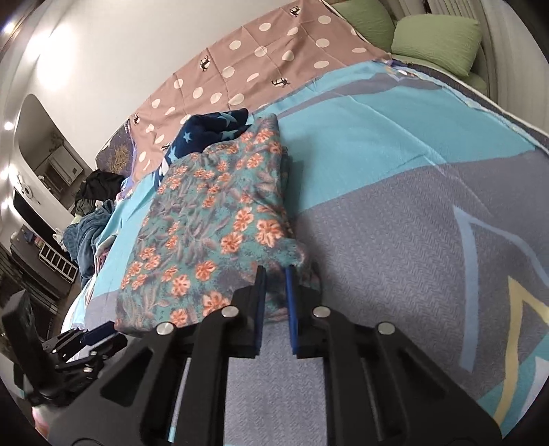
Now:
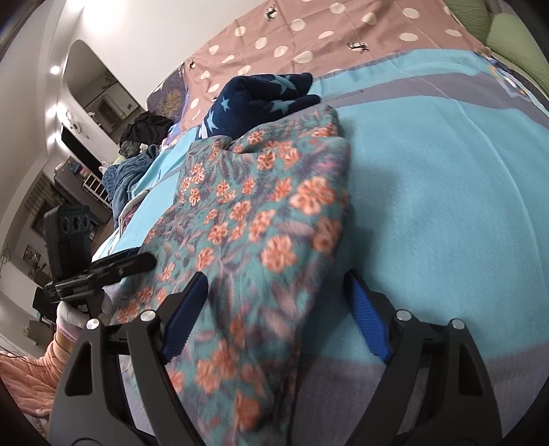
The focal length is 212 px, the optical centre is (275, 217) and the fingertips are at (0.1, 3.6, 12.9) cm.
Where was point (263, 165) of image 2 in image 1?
[231, 151]
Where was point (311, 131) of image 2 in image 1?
[257, 136]
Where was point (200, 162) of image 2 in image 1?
[181, 166]
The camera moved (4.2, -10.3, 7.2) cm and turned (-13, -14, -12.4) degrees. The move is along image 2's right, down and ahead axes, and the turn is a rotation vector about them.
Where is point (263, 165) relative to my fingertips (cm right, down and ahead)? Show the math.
In image 1: (231, 151)
Lens distortion: small
Corrected for the turn = (231, 151) rotated by (13, 14, 12.4) degrees = (303, 91)
Shift in y = 91 - 165 = -74 px
Pixels from centre = 91 - 217 = -126 px
Depth = (focal length * move down - pixels from centre * move ahead) / shift = (212 * (-10.3) - (-126) * 7.2) / (-74) = (-2183.6 - (-907.2)) / (-74) = -1276.4 / (-74) = 17.2 cm
Right of the camera = (x - centre x) * depth / focal length = (263 - 275) * 17.2 / 212 = -1.0 cm
Down from the camera = (y - centre y) * depth / focal length = (165 - 217) * 17.2 / 212 = -4.2 cm
Offset = (right, down, depth) - fingertips = (-1.0, -4.2, 17.2) - (0.1, 3.6, 12.9) = (-1.1, -7.8, 4.3) cm
Is that point where the fingertips would close? no
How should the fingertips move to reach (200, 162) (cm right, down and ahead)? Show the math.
In image 1: (181, 166)
Lens distortion: small
Corrected for the turn = (181, 166) rotated by (13, 14, 12.4) degrees = (250, 103)
Shift in y = 103 - 162 = -59 px
Pixels from centre = 103 - 217 = -114 px
Depth = (focal length * move down - pixels from centre * move ahead) / shift = (212 * (-10.3) - (-114) * 7.2) / (-59) = (-2183.6 - (-820.8)) / (-59) = -1362.8 / (-59) = 23.1 cm
Right of the camera: about -8.7 cm
Down from the camera: about -6.4 cm
Offset = (right, down, depth) - fingertips = (-8.7, -6.4, 23.1) - (0.1, 3.6, 12.9) = (-8.8, -10.0, 10.2) cm
Is that point where the fingertips would close? no
